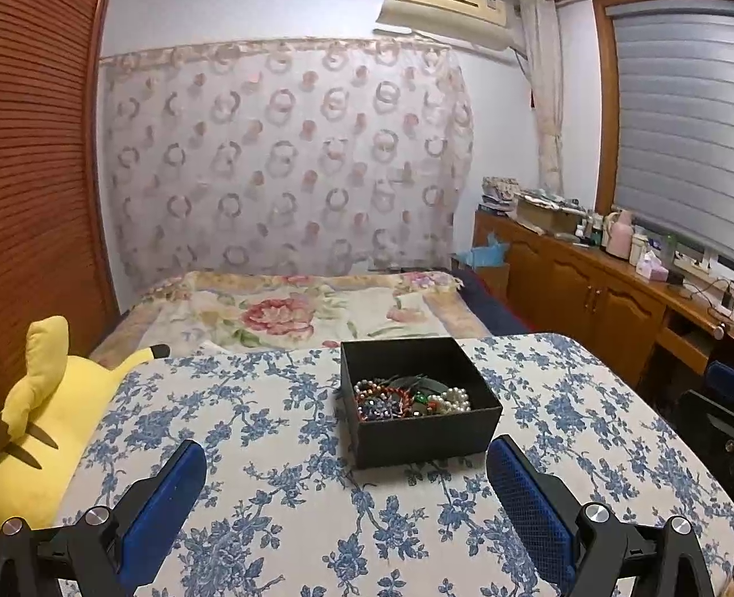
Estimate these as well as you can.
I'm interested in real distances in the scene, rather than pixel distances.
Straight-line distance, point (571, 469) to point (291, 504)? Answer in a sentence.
They're about 10.4 in apart.
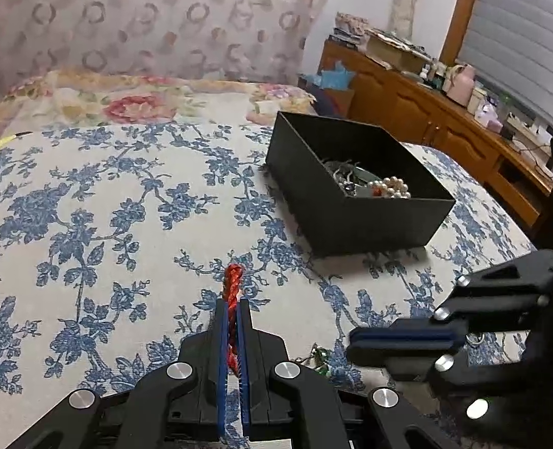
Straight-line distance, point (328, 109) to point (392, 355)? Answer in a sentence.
They're about 53.3 in apart.
